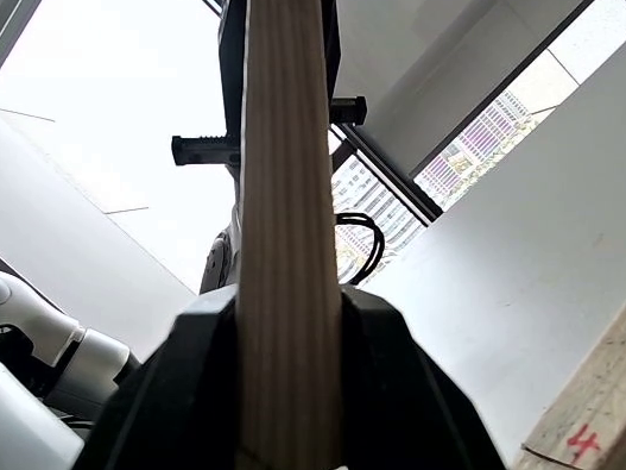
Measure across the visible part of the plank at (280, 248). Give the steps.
Real span ≈ 2.2 cm
Endpoints: (240, 248), (334, 248)
Span in the image = 334 − 240 = 94 px
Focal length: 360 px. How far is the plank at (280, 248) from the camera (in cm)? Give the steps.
Depth = focal length × real span / span in the image = 360 × 2.2 / 94 = 8.4 cm
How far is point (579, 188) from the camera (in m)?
0.317
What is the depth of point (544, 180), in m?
0.377
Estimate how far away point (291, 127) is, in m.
0.090
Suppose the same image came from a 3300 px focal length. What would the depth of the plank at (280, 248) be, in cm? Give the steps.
Depth = focal length × real span / span in the image = 3300 × 2.2 / 94 = 77.2 cm
